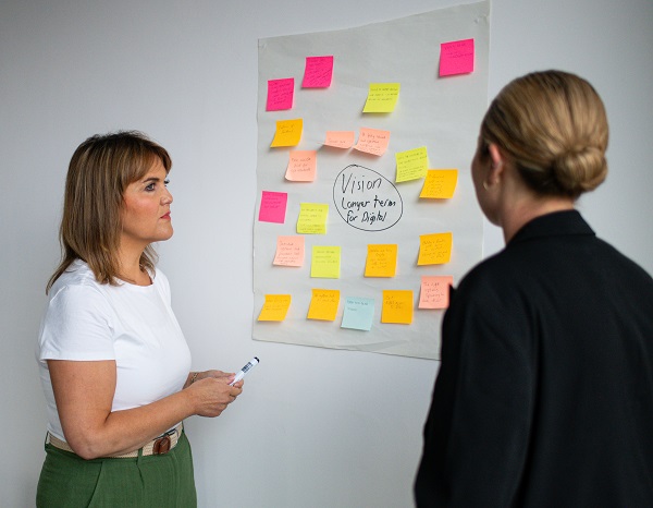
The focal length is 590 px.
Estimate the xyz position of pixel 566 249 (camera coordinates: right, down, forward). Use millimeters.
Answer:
(325, -7, 804)

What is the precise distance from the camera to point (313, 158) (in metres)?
1.83

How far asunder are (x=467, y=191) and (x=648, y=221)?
1.47 feet

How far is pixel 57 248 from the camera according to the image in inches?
90.3

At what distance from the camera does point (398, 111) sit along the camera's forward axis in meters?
1.70

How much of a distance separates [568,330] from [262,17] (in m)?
1.52

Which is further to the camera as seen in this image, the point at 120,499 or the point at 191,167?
the point at 191,167

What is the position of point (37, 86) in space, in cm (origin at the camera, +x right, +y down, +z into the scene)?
(-112, -65, 230)

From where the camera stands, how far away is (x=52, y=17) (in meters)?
2.27

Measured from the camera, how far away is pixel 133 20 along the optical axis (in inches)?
83.8

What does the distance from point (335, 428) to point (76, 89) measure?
1.56m

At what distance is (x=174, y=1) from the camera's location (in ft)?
6.74

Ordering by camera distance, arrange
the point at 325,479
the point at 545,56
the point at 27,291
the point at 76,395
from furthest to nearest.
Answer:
the point at 27,291, the point at 325,479, the point at 545,56, the point at 76,395

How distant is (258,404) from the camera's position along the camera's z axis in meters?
1.93

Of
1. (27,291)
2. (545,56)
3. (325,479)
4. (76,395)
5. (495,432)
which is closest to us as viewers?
(495,432)

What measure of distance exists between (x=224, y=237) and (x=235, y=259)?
0.29 ft

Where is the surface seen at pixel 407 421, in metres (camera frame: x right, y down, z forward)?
(0.23, 0.48, 1.70)

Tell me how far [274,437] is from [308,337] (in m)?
0.36

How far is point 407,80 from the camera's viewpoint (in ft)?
5.52

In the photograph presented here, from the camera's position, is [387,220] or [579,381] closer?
[579,381]

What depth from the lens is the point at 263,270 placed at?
1.92 meters

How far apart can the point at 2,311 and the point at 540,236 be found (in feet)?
7.37

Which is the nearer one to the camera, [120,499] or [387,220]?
[120,499]
